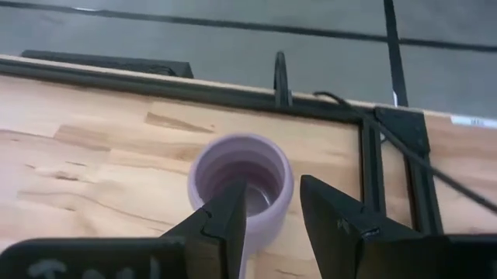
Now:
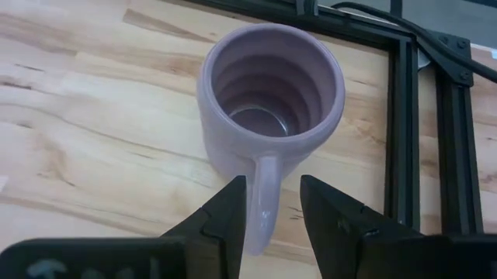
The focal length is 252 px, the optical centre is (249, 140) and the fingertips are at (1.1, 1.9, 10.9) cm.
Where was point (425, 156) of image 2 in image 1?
[398, 215]
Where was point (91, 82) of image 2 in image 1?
[119, 171]
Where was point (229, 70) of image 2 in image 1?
[213, 163]
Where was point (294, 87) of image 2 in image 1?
[267, 170]
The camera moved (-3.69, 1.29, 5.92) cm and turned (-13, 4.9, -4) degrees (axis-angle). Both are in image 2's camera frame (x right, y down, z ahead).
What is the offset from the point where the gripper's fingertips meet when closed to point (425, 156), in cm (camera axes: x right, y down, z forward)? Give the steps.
Match in image 1: (398, 215)
Lens distortion: small
With the camera's turn undone = (398, 215) rotated by (13, -4.9, 4) degrees = (362, 162)
Shift in x = 362 - 425 = -63 px
Pixels from centre = 362 - 249 = 113 px
Depth = (focal length × move right - pixels from centre × move ahead) / shift = (252 × (-3.69) - 113 × 5.92) / (-63) = (-929.88 - 668.96) / (-63) = -1598.84 / (-63) = 25.4 cm
Right of the camera ≈ 17.9 cm
Down from the camera ≈ 1.6 cm
From the fingertips = (right, down, depth) - fingertips = (17.9, 1.6, 25.4) - (1.1, 1.9, 10.9) = (16.8, -0.3, 14.5) cm
Would the fingertips close on that exact spot? no
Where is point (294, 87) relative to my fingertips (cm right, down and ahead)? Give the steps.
Match in image 1: (267, 170)
Lens distortion: small
With the camera's turn undone = (267, 170) rotated by (13, -4.9, 4) degrees = (245, 113)
Shift in x = 245 - 294 = -49 px
Pixels from centre = 245 - 249 = -4 px
Depth = (focal length × move right - pixels from centre × move ahead) / shift = (252 × (-3.69) - (-4) × 5.92) / (-49) = (-929.88 - (-23.68)) / (-49) = -906.2 / (-49) = 18.5 cm
Right of the camera = (x - centre x) × depth / focal length = (294 - 249) × 18.5 / 252 = 3.3 cm
Down from the camera = (y - centre y) × depth / focal length = (87 - 140) × 18.5 / 252 = -3.9 cm
From the fingertips = (right, down, depth) - fingertips = (3.3, -3.9, 18.5) - (1.1, 1.9, 10.9) = (2.2, -5.8, 7.6) cm
Would the fingertips close on that exact spot? no
